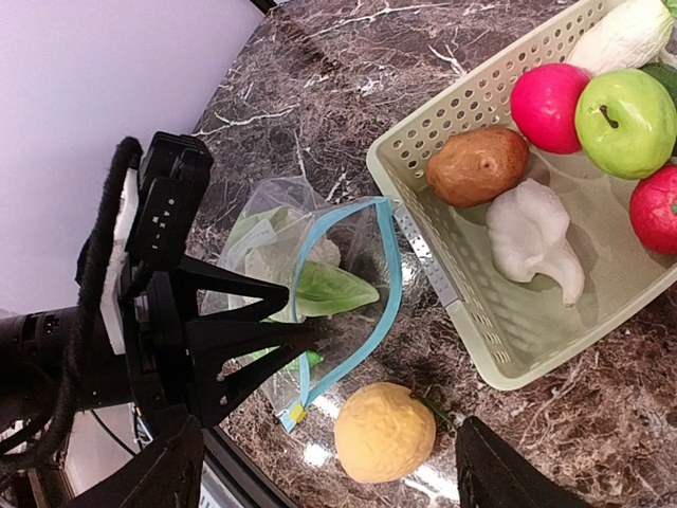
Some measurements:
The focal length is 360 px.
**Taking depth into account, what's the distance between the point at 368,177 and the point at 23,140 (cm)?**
Best guess: 60.6cm.

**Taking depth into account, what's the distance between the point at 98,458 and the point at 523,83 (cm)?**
Best guess: 88.0cm.

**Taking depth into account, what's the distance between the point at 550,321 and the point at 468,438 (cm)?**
Best guess: 20.1cm.

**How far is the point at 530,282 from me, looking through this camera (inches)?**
10.0in from the camera.

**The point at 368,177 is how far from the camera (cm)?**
It's about 38.0cm away.

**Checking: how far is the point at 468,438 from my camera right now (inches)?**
The camera is 3.4in from the point at 468,438.

